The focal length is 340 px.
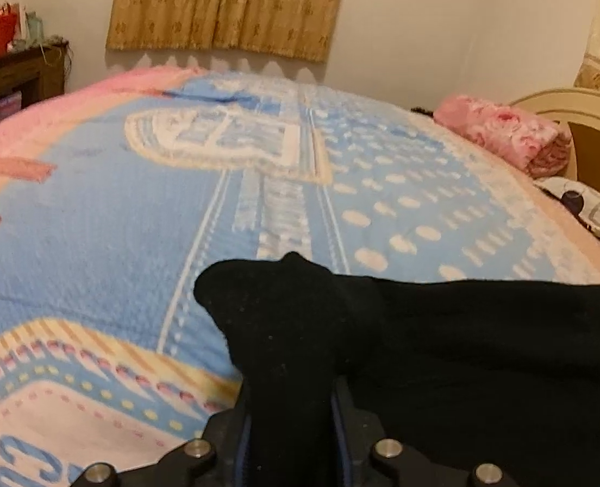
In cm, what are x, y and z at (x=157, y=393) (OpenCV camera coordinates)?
(-7.6, 7.7, 15.2)

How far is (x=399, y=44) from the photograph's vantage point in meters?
2.01

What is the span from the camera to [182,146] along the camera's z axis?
0.42 m

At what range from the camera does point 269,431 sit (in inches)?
3.73

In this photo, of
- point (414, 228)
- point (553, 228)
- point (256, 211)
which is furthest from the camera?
point (553, 228)

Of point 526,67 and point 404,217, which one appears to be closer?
point 404,217

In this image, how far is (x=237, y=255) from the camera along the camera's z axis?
0.816 feet

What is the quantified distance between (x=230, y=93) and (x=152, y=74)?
1.568 ft

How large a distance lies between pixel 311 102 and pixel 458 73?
184.7cm

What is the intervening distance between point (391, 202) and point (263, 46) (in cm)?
204.1

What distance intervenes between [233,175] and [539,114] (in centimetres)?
166.8

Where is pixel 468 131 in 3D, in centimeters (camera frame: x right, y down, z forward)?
(69.1, -49.6, 122.3)

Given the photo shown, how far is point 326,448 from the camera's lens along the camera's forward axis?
92 millimetres

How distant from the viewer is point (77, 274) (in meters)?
0.20

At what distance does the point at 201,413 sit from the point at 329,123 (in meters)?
0.67

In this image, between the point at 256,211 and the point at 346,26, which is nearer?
the point at 256,211

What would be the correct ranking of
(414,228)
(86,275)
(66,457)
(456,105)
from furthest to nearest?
(456,105) > (414,228) > (86,275) > (66,457)

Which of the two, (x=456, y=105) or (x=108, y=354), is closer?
(x=108, y=354)

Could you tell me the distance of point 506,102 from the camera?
5.399 ft

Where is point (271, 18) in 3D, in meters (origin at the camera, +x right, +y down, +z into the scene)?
(-0.174, -1.508, 1.849)

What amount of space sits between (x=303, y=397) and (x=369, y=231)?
246mm

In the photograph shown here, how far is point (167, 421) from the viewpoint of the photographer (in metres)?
0.14

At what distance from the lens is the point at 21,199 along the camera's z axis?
0.824ft
